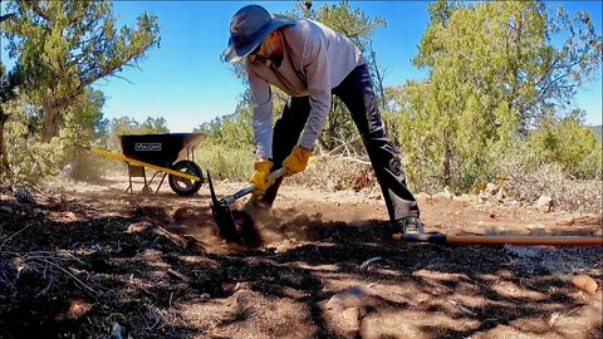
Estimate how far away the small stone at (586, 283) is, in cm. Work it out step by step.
Opposite edges: (572, 277), (597, 290)
True size ≈ 11.5 cm
Size in pixels = √((597 - 572)² + (290 - 277)²) = 28 px
Focal length ≈ 510 px
Depth = focal length × true size / size in pixels = 510 × 11.5 / 28 = 209.5 cm
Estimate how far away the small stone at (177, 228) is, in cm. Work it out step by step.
Opposite edges: (164, 227), (187, 230)
True size ≈ 14.0 cm
Size in pixels = √((187 - 164)² + (230 - 227)²) = 23 px
Depth = focal length × true size / size in pixels = 510 × 14.0 / 23 = 310.4 cm
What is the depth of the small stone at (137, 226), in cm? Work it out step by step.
Opposite edges: (126, 229), (152, 225)
True size ≈ 13.5 cm
Size in pixels = √((152 - 126)² + (229 - 225)²) = 26 px
Depth = focal length × true size / size in pixels = 510 × 13.5 / 26 = 264.8 cm
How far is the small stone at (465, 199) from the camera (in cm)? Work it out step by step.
Opposite edges: (452, 197), (482, 200)
True size ≈ 27.6 cm
Size in pixels = √((482 - 452)² + (200 - 197)²) = 30 px
Depth = focal length × true size / size in pixels = 510 × 27.6 / 30 = 469.2 cm
